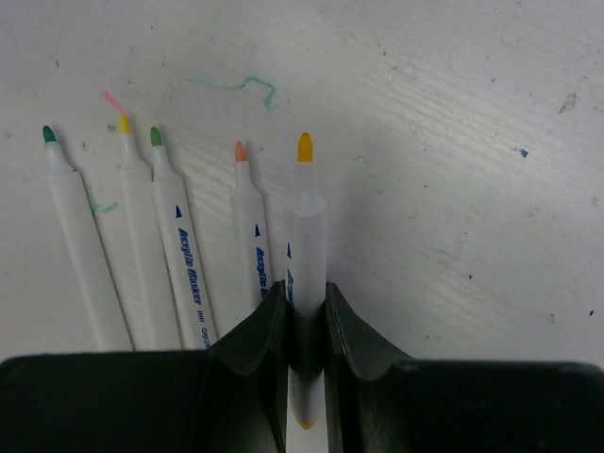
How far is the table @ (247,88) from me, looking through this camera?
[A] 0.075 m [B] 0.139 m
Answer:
B
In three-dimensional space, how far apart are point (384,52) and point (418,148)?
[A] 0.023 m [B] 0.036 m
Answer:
B
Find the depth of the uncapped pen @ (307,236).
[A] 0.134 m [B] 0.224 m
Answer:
A
